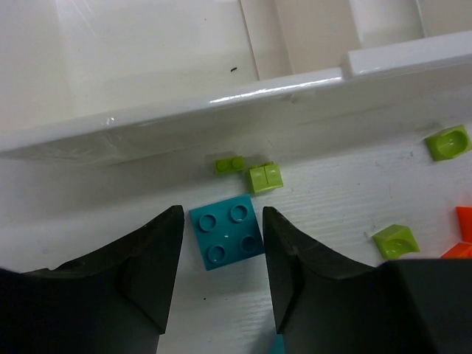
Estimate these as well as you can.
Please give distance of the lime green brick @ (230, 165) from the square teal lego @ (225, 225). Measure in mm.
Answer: 32 mm
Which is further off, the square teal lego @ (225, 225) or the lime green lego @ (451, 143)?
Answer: the lime green lego
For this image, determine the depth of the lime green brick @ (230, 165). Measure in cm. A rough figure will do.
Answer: 16 cm
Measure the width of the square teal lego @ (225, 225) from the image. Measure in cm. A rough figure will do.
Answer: 3 cm
